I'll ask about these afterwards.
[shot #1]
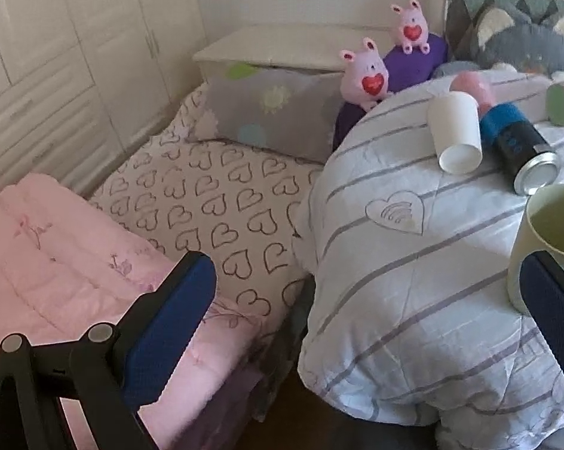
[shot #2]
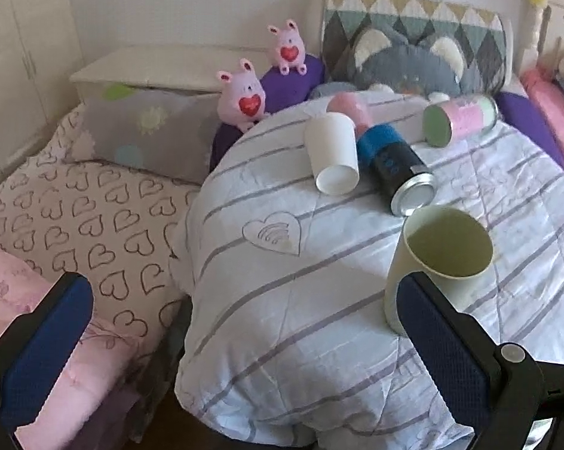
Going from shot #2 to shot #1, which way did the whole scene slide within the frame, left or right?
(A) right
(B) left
A

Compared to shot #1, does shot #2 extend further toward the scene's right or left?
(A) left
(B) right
B

